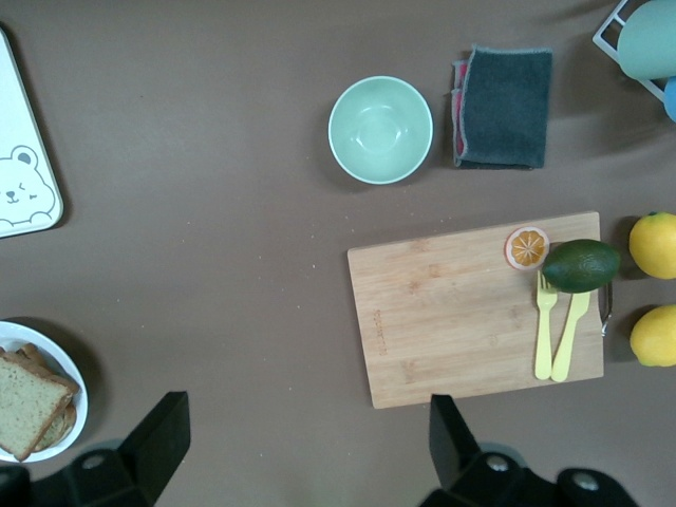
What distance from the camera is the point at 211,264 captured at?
0.565 metres

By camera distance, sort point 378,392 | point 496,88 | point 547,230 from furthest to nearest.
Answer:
point 378,392 > point 547,230 > point 496,88

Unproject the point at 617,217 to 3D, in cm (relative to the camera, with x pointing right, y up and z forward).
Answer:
(36.4, 5.0, 53.3)

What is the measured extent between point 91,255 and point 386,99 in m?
0.451

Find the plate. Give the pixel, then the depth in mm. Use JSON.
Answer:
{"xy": [67, 365], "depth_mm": 576}

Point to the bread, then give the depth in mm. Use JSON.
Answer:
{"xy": [30, 401], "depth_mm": 557}

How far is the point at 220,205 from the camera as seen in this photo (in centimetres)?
54.7

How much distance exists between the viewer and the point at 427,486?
63.1 centimetres

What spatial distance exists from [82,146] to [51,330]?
275mm

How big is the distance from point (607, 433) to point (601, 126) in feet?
1.453

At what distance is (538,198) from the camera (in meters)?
0.532

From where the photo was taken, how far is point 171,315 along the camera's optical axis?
584 millimetres

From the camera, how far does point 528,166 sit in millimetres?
508

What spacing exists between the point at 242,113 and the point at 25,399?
48.9 centimetres

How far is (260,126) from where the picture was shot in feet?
1.718

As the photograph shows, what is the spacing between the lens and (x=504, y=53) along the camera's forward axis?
0.483 meters

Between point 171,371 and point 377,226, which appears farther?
point 171,371

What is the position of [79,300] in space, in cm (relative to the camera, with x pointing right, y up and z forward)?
(-37.6, -6.5, 58.4)

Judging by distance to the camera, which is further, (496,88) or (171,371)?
(171,371)
